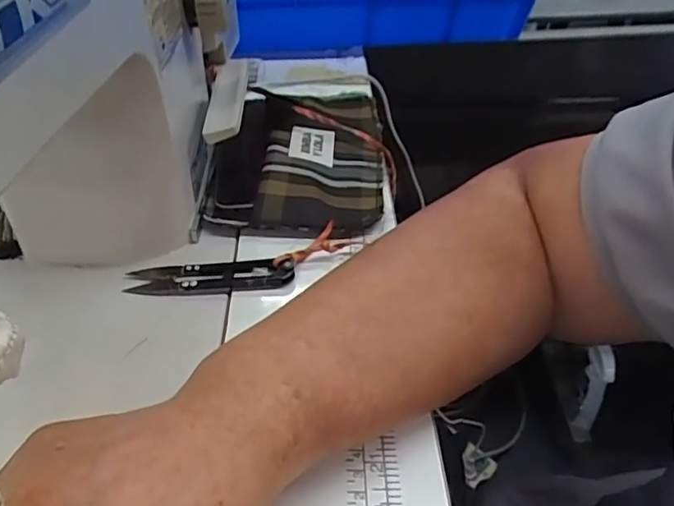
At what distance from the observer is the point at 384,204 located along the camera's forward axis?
0.401 metres

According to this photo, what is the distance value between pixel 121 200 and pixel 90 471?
18.7 cm

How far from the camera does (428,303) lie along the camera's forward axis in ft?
0.896

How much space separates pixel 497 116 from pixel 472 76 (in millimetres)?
167

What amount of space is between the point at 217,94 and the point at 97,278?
0.149 m

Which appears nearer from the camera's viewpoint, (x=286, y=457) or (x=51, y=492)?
(x=51, y=492)

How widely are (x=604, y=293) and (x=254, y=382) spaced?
0.179m

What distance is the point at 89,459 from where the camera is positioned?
0.642ft

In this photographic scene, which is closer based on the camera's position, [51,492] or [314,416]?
[51,492]

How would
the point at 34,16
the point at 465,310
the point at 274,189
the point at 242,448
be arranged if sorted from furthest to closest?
the point at 274,189 > the point at 465,310 > the point at 242,448 > the point at 34,16

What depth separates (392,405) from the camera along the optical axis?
0.811 ft

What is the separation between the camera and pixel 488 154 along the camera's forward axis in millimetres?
1017

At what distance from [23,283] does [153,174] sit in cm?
11.2

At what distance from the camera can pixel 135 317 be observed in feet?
1.079

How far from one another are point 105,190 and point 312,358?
0.175 metres

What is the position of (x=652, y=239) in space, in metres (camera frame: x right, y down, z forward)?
(0.135, -0.006, 0.256)

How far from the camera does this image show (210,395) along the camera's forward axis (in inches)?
8.75

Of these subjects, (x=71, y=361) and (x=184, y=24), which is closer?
(x=71, y=361)

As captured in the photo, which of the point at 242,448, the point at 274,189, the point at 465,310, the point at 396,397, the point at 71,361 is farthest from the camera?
the point at 274,189

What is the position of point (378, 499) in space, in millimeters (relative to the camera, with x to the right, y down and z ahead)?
(17, 105, 246)

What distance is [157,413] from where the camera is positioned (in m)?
0.220

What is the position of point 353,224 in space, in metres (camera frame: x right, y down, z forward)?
(0.011, -0.019, 0.383)

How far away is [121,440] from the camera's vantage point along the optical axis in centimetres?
20.6
